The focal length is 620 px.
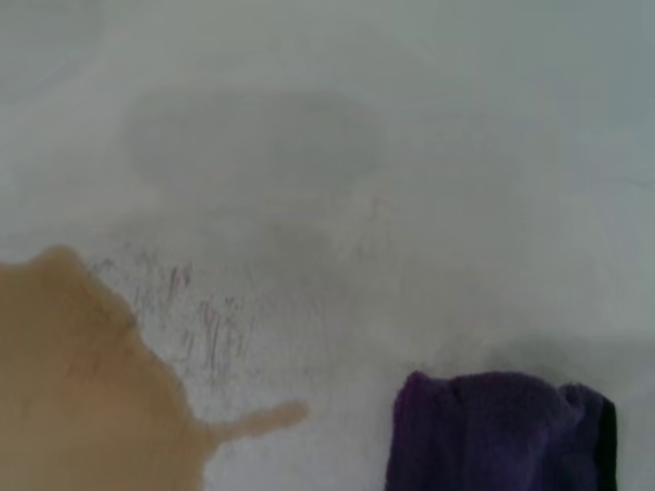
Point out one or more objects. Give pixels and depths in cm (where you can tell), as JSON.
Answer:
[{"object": "puddle", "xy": [83, 388], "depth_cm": 24.0}, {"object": "rag", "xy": [491, 429]}]

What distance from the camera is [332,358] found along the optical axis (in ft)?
0.81

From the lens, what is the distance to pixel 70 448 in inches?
9.09

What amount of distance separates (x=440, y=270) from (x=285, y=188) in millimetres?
78

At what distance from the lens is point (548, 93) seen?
30.6 cm

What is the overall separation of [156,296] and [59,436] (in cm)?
6.2

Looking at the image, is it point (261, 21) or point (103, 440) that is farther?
point (261, 21)

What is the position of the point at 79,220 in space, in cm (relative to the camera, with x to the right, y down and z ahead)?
(-11.0, -1.1, 26.9)

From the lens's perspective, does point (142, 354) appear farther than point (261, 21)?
No

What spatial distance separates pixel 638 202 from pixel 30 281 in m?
0.27

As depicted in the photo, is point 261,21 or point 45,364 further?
point 261,21

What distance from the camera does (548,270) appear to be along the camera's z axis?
26.5cm

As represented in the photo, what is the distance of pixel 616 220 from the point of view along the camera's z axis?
0.910ft

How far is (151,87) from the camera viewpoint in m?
0.30

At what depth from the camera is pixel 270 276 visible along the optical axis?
259 mm

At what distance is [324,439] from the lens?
9.19 inches

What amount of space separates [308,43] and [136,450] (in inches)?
8.08

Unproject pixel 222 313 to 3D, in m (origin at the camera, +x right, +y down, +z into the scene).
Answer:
(-0.046, 0.027, 0.254)
